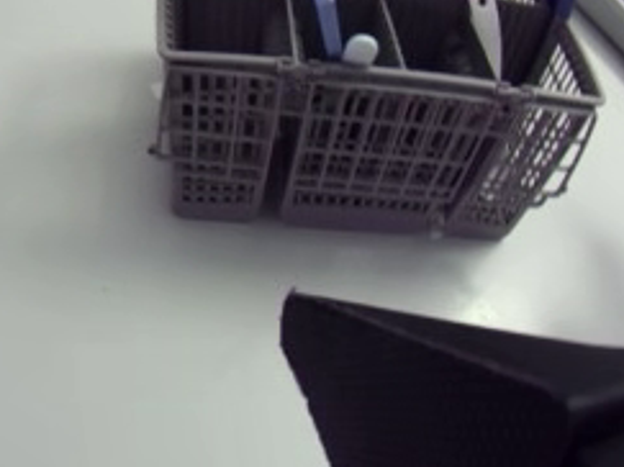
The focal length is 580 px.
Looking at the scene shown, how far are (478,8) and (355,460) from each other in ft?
0.87

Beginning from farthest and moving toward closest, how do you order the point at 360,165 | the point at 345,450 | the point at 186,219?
the point at 186,219 > the point at 360,165 > the point at 345,450

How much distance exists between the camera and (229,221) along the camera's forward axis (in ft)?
1.07

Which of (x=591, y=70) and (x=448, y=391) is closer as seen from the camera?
(x=448, y=391)

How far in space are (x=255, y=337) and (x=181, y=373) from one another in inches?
1.65

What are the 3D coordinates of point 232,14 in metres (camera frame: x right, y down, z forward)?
(-0.040, -0.121, 0.306)

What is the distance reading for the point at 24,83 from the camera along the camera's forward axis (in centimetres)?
35.5

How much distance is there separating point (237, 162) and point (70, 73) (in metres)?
0.17

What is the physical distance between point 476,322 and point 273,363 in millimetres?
119

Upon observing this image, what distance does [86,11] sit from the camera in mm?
407

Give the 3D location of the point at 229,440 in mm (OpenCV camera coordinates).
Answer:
(-33, 97, 262)

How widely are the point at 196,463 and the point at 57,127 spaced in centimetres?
22.6

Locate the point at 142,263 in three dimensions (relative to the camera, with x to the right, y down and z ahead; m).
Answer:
(-0.090, 0.016, 0.301)

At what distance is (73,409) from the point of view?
0.825 feet

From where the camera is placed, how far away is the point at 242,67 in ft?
0.78

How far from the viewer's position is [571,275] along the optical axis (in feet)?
1.16

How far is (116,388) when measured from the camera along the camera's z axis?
0.26 meters

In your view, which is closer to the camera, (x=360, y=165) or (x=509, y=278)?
(x=360, y=165)

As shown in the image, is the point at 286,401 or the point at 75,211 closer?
the point at 286,401

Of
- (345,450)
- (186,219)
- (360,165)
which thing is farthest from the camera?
(186,219)

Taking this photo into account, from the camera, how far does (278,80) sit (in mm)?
246

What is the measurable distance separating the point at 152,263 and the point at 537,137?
0.21 meters

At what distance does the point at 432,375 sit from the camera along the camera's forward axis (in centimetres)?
7.3
